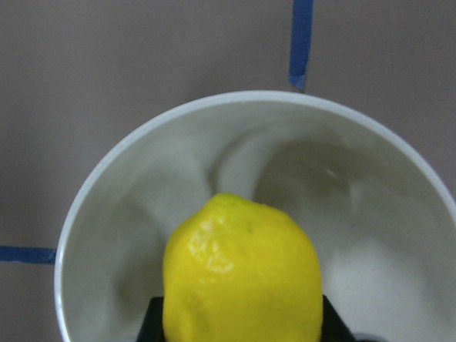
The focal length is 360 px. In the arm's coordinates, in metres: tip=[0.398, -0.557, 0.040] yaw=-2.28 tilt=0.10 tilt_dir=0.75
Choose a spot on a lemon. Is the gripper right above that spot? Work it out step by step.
Lemon: pixel (243, 303)
Spot straight below the gripper: (239, 277)
Error right in the picture: about 0.004 m
Error up in the picture: about 0.023 m (measured in the arm's xy plane; from this camera angle, the point appears below the landing spot)
Picture right, in the arm's axes = (cos(yaw), sin(yaw)) = (cos(-2.28), sin(-2.28)) = (-0.651, -0.759)
Picture up, in the arm's axes = (-sin(yaw), cos(yaw)) = (0.759, -0.651)
Move = error right * picture right + error up * picture up = 0.004 * (-0.651, -0.759) + 0.023 * (0.759, -0.651) = (0.015, -0.018) m
New position = tip + move = (0.398, -0.557) + (0.015, -0.018) = (0.413, -0.575) m
Distance to move = sqrt(0.015^2 + (-0.018)^2) = 0.023 m
Lined up (within 0.02 m)? 0.023 >= 0.02, so no
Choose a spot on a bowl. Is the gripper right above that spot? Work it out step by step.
Bowl: pixel (306, 155)
Spot straight below the gripper: (239, 277)
Error right in the picture: about 0.034 m
Error up in the picture: about 0.069 m
Picture right, in the arm's axes = (cos(yaw), sin(yaw)) = (cos(-2.28), sin(-2.28)) = (-0.651, -0.759)
Picture up, in the arm's axes = (-sin(yaw), cos(yaw)) = (0.759, -0.651)
Move = error right * picture right + error up * picture up = 0.034 * (-0.651, -0.759) + 0.069 * (0.759, -0.651) = (0.030, -0.071) m
New position = tip + move = (0.398, -0.557) + (0.030, -0.071) = (0.428, -0.628) m
Distance to move = sqrt(0.030^2 + (-0.071)^2) = 0.077 m
Lined up (within 0.02 m)? 0.077 >= 0.02, so no
